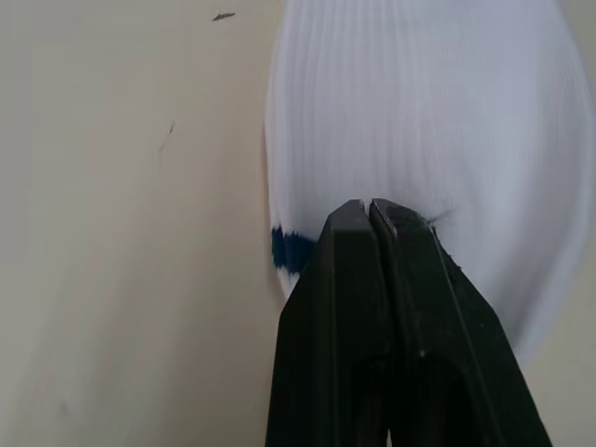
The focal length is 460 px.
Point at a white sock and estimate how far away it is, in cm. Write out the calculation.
Location: (428, 90)
Edge pixels: (266, 126), (594, 126)
Size in the image = 594 - 266 = 328 px
True size: about 7.8 cm
Distance = focal length * true size / size in the image = 460 * 7.8 / 328 = 10.9 cm
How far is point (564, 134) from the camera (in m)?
0.106
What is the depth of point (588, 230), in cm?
9.1
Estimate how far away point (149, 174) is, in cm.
11.0
